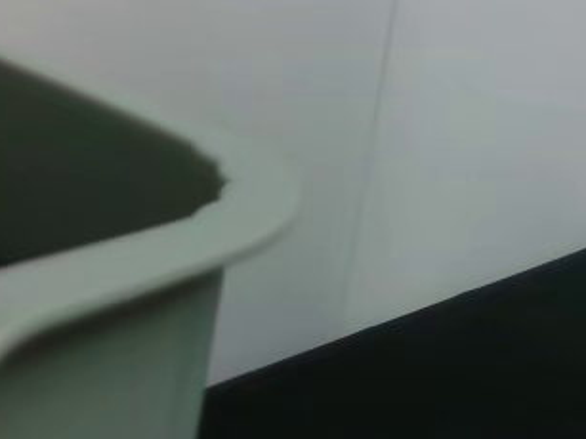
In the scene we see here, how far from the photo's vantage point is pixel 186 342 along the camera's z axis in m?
0.15

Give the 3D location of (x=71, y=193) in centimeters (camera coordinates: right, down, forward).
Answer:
(-3.7, -0.4, 19.9)

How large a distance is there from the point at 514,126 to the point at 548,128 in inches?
1.83

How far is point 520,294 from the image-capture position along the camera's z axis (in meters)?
0.71

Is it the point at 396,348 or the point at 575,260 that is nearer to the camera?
the point at 396,348

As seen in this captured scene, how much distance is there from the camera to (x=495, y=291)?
71.0 centimetres

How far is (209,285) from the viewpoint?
0.15m

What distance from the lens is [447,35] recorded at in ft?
1.96

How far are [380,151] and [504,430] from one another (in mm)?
154

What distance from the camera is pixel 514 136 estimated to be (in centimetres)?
69.1

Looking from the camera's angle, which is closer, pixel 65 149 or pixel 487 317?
pixel 65 149

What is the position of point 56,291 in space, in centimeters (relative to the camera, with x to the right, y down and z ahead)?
(-2.3, 0.7, 11.4)

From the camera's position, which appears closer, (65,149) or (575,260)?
(65,149)

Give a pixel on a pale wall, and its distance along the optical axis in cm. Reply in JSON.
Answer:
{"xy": [527, 44], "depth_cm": 66.6}

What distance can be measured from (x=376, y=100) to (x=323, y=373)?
5.33 inches

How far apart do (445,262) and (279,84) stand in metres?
0.21

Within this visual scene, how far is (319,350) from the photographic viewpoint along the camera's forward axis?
58.6 centimetres

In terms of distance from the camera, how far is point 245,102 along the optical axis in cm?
49.3
